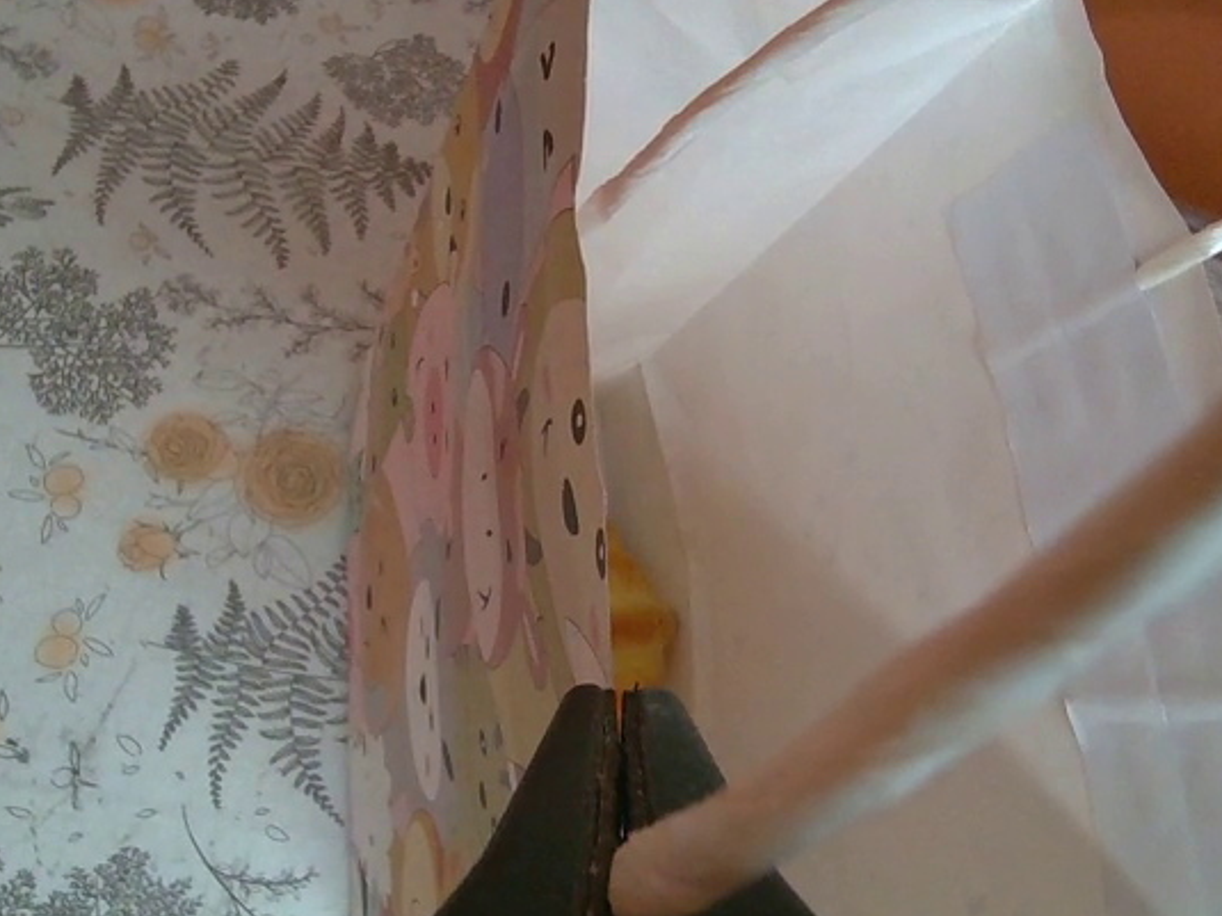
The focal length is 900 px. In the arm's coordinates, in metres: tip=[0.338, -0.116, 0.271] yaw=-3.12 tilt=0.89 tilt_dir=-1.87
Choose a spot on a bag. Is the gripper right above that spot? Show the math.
Bag: at (866, 332)
Spot straight below the gripper: (440, 748)
Error right in the picture ≈ 0.131 m
Error up in the picture ≈ 0.124 m
Picture right, in the arm's axes = (cos(yaw), sin(yaw)) = (cos(-3.12), sin(-3.12)) = (-1.000, -0.022)
Picture up, in the arm's axes = (-sin(yaw), cos(yaw)) = (0.022, -1.000)
Move = error right × picture right + error up × picture up = 0.131 × (-1.000, -0.022) + 0.124 × (0.022, -1.000) = (-0.128, -0.127) m
Goal = tip + move = (0.338, -0.116) + (-0.128, -0.127) = (0.210, -0.243) m
Length of the move = √((-0.128)² + (-0.127)²) = 0.180 m
Lined up (within 0.02 m)? 0.180 ≥ 0.02, so no
